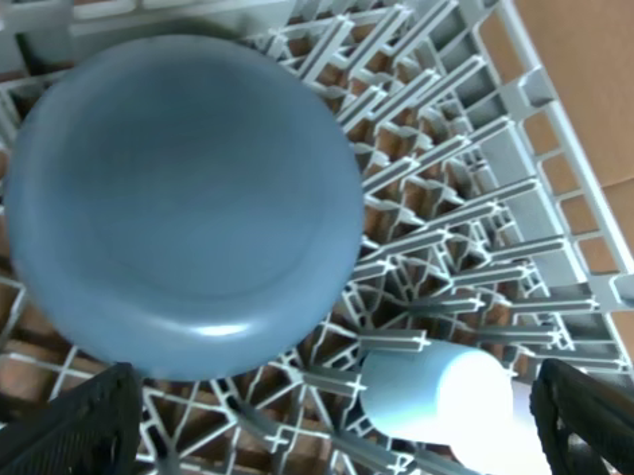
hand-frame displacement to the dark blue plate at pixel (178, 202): left by 7.2cm, up by 0.2cm and forward by 12.2cm
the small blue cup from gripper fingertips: 18.3cm
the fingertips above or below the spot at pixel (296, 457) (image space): above
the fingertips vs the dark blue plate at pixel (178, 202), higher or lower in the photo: lower
